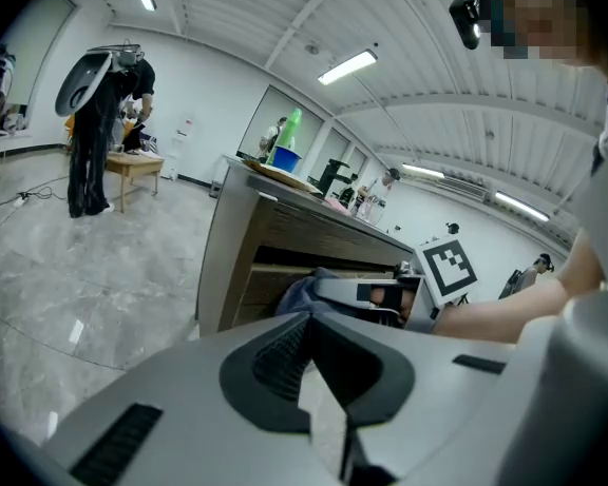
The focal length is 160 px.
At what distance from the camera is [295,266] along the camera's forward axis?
0.733 feet

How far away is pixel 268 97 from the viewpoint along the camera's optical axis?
2652 mm

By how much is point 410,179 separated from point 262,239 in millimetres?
5853

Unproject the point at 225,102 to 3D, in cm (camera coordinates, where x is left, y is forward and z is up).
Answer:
(153.3, 228.6, 270.6)

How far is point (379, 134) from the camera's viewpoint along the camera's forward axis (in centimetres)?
336.9

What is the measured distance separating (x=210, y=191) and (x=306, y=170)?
7.783 feet

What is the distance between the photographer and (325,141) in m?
3.725

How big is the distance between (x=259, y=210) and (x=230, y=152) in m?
3.565

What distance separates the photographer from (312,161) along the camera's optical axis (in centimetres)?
381.4

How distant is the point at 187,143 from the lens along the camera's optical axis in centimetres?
231.9

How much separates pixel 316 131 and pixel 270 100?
1.330 meters

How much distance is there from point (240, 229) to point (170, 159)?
11.617ft

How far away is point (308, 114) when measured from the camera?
320.7 centimetres

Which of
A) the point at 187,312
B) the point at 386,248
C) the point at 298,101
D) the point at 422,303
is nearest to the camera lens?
the point at 422,303

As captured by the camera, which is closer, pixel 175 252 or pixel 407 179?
pixel 175 252

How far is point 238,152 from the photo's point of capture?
115.60 inches

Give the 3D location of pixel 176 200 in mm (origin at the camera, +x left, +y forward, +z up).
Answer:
(1669, 1737, 542)

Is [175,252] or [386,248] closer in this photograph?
[386,248]

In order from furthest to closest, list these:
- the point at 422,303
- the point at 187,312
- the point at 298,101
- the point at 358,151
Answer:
the point at 358,151, the point at 298,101, the point at 187,312, the point at 422,303

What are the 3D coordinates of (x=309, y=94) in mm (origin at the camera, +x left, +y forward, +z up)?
(-122, 2720, 3267)

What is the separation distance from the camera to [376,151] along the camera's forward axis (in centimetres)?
411.1

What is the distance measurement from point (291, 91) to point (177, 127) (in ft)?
8.210

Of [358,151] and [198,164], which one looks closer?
[198,164]
